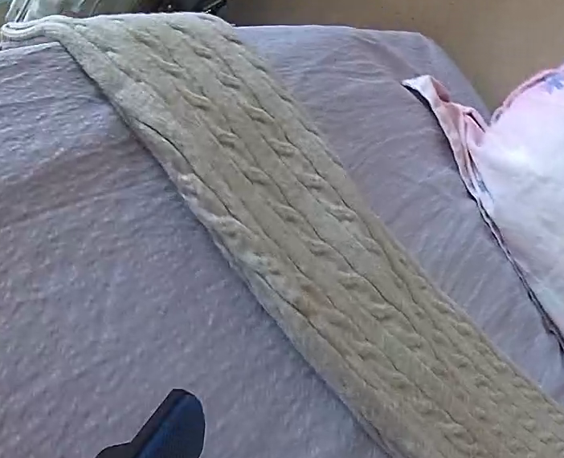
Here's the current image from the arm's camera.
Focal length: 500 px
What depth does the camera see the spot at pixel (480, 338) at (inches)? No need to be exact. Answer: The z-distance from the camera to the spot at pixel (480, 338) is 10 in.
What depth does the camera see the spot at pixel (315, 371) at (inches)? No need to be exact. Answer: The z-distance from the camera to the spot at pixel (315, 371) is 7 in.
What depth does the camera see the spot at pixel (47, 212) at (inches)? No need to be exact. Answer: The z-distance from the camera to the spot at pixel (47, 212) is 5 in.
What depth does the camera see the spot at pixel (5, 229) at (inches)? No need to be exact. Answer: The z-distance from the camera to the spot at pixel (5, 229) is 5 in.
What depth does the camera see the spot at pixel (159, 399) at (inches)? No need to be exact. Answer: The z-distance from the camera to the spot at pixel (159, 399) is 5 in.
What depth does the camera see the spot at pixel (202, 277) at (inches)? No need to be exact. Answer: The z-distance from the camera to the spot at pixel (202, 277) is 7 in.
